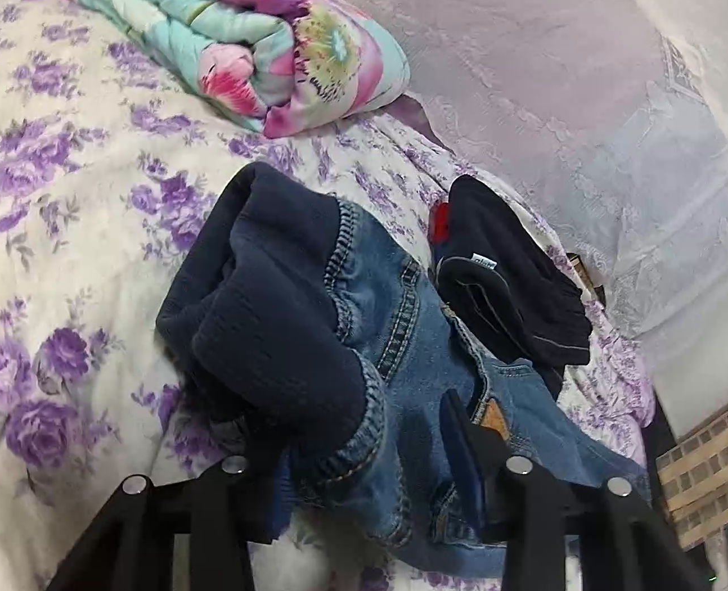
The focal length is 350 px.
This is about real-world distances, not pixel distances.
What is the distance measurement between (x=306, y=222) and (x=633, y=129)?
0.71m

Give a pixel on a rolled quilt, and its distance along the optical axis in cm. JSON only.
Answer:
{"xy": [268, 41], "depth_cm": 19.2}

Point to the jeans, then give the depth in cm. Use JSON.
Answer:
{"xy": [409, 351], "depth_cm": 13.1}

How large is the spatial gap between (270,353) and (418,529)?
8.6 cm

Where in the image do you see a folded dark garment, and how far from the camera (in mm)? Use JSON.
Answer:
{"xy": [516, 294], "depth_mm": 337}

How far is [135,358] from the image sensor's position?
3.76 inches

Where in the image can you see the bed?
[43,261]

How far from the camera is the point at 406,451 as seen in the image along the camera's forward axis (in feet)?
0.39

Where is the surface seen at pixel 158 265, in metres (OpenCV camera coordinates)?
(-0.080, -0.013, 0.118)

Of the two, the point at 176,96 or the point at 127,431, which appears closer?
the point at 127,431

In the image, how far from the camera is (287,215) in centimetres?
10.7

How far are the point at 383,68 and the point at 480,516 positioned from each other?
1.417 feet

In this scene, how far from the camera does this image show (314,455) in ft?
0.29

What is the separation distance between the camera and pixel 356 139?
40.1 centimetres

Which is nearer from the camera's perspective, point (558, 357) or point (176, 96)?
point (176, 96)

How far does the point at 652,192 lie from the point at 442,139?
0.45m

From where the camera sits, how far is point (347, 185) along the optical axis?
1.011 feet

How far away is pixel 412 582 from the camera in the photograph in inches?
4.75

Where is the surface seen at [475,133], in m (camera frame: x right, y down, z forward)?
(0.202, -0.303, 0.568)

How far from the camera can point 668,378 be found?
2.380 ft

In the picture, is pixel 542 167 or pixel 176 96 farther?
pixel 542 167
